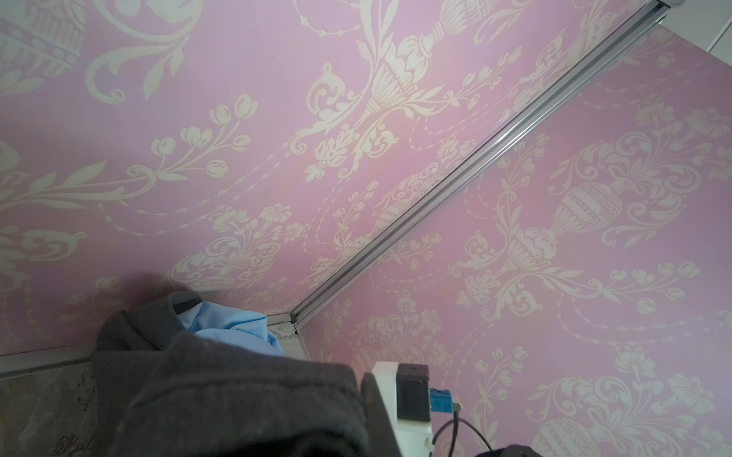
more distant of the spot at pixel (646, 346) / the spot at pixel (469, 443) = The spot at pixel (469, 443).
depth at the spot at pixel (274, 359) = 7.5 centimetres.
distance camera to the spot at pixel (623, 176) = 49.5 centimetres.
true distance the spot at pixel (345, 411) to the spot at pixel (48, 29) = 26.5 centimetres.
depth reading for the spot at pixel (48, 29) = 16.4 centimetres.
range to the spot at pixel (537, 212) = 55.0 centimetres.
